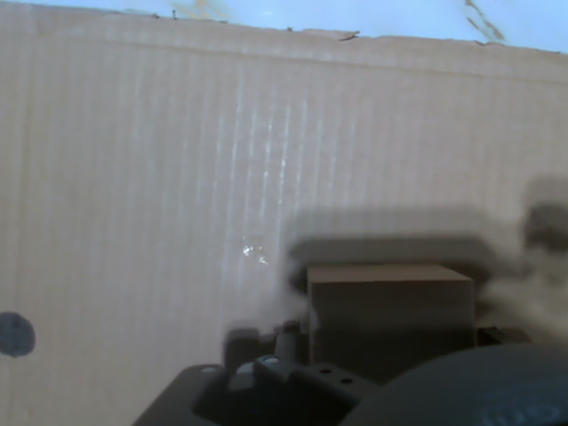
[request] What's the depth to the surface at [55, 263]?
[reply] About 261 mm.
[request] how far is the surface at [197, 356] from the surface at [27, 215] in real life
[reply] Approximately 106 mm.
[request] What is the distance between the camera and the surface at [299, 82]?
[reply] Maybe 256 mm.
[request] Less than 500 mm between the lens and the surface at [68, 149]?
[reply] Yes.
